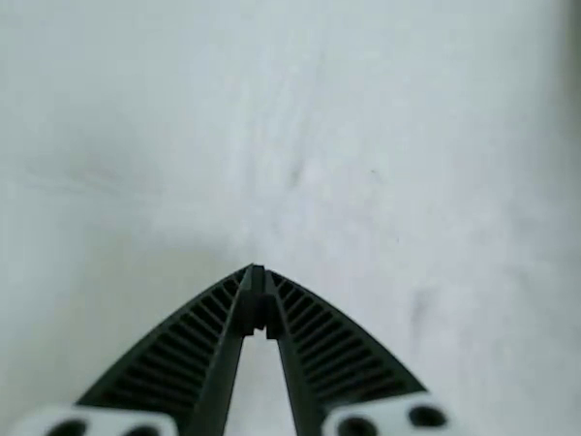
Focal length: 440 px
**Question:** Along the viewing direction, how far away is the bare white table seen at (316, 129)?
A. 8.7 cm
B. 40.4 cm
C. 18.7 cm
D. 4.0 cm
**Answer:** C

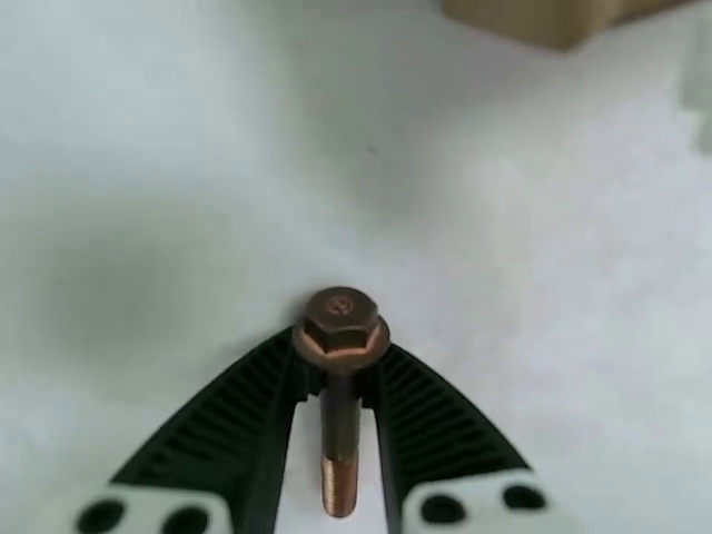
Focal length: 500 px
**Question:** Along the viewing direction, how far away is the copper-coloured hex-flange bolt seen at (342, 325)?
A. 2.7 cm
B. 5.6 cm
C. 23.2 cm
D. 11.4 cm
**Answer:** D

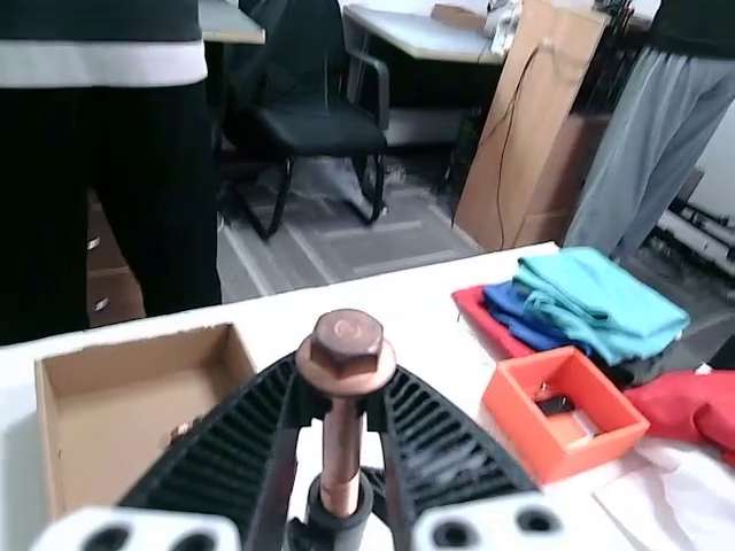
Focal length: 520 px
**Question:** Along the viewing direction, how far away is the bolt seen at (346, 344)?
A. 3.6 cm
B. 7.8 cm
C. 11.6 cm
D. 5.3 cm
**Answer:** C

